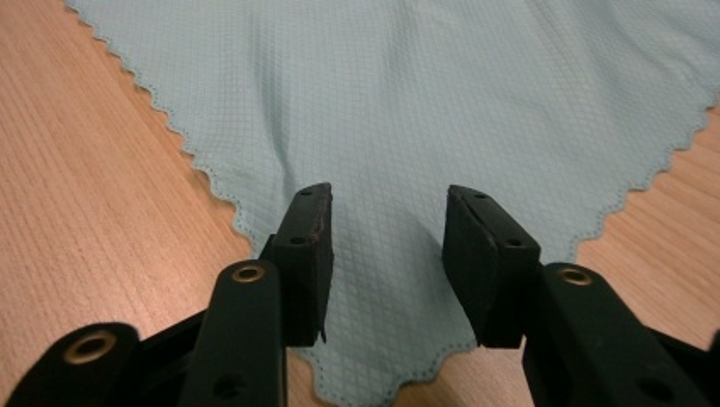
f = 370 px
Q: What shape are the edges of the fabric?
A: Wavy and scalloped
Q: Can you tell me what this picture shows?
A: A black two-fingered gripper is open above a light blue cloth with scalloped edges, which lies on a light wood-grain surface.
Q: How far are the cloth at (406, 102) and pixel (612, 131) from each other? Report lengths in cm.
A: 7.6 centimetres
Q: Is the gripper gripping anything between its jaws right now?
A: No, nothing appears gripped
